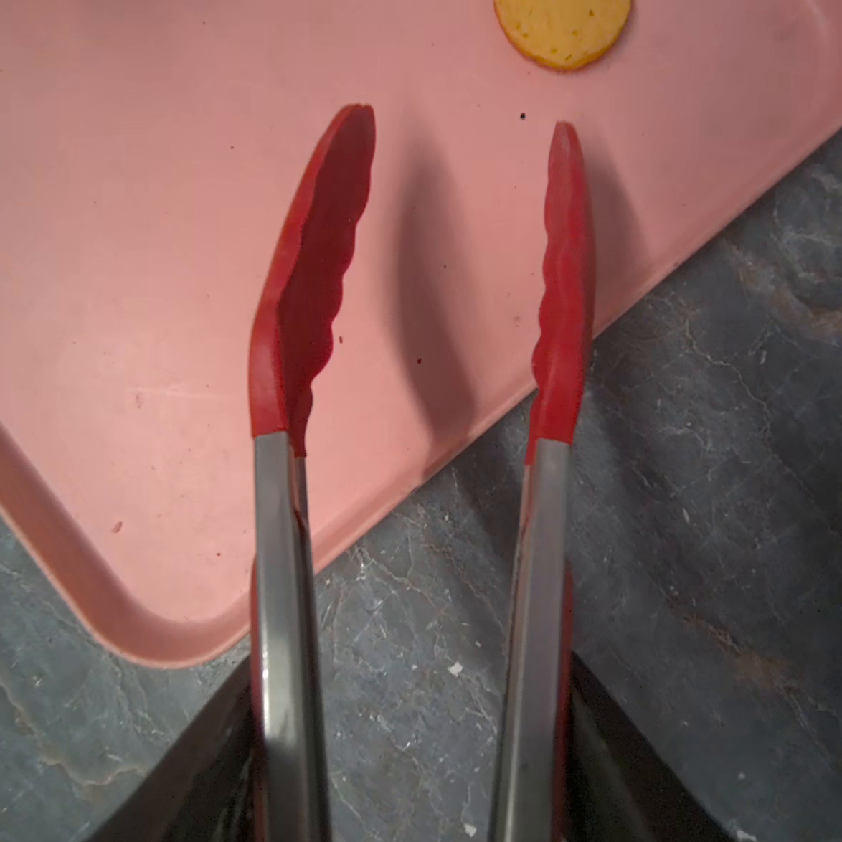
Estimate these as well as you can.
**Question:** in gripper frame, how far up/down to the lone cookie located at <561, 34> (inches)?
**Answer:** It's 4.8 in up in the gripper's frame.

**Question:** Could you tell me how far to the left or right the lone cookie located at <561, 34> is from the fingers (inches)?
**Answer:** Maybe 1.8 in to the right.

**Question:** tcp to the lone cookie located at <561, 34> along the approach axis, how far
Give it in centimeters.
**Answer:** It's 12.3 cm.

